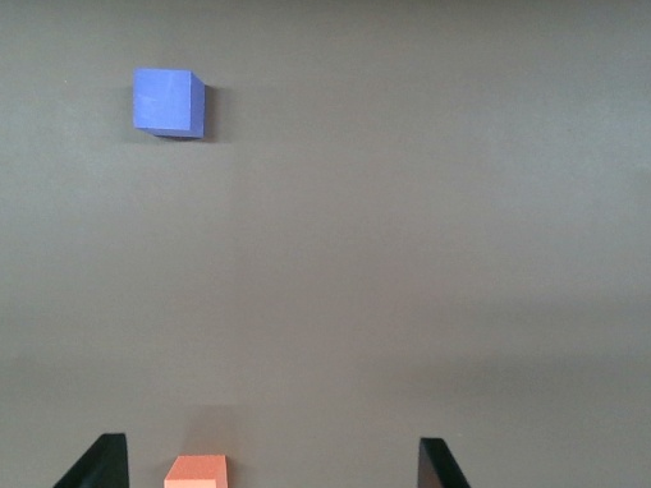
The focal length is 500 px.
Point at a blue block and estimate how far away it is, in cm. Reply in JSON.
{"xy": [169, 95], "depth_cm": 50.7}
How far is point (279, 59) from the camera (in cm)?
55.7
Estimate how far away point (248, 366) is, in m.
0.604
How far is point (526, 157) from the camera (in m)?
0.567
